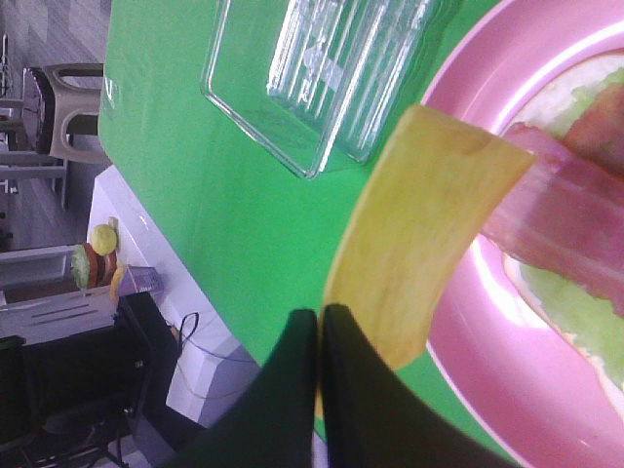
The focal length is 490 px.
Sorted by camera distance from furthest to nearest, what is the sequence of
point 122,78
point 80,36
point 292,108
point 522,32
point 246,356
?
point 80,36 → point 246,356 → point 122,78 → point 292,108 → point 522,32

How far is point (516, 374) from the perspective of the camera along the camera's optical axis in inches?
8.85

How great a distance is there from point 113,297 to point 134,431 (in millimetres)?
664

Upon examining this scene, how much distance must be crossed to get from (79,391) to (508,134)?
435mm

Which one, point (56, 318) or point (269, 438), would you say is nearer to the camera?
point (269, 438)

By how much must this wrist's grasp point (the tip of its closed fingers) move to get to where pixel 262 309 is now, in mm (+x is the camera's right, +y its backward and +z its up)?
(-40, -273, -43)

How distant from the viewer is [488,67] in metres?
0.219

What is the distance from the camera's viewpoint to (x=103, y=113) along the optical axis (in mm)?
622

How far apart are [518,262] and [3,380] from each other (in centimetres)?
42.9

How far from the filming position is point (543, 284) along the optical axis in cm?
19.9

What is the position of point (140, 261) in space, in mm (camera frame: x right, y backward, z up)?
(-395, -1131, -104)

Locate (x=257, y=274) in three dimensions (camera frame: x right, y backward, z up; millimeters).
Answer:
(-44, -395, -47)

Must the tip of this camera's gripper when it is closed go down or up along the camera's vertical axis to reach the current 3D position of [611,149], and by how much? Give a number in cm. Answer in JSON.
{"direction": "up", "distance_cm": 5.5}

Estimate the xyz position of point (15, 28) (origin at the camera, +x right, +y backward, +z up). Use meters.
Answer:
(-2.106, -3.489, 1.336)

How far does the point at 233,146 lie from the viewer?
0.408 m

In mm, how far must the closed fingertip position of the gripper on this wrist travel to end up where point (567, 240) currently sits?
116

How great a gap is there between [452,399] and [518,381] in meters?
0.050

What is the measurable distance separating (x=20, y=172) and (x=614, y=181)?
3131 millimetres

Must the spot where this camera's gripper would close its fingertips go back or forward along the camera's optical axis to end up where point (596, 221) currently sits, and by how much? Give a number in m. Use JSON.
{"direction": "forward", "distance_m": 0.056}

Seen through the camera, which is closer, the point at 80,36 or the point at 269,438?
the point at 269,438

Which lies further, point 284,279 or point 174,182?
point 174,182

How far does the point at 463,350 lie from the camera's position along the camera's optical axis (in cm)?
23.3

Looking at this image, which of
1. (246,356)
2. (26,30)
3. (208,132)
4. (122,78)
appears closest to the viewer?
(208,132)

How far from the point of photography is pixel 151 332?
0.490 m

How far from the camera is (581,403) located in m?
0.207

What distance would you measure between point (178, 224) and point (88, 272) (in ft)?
2.786

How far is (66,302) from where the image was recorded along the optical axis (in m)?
1.154
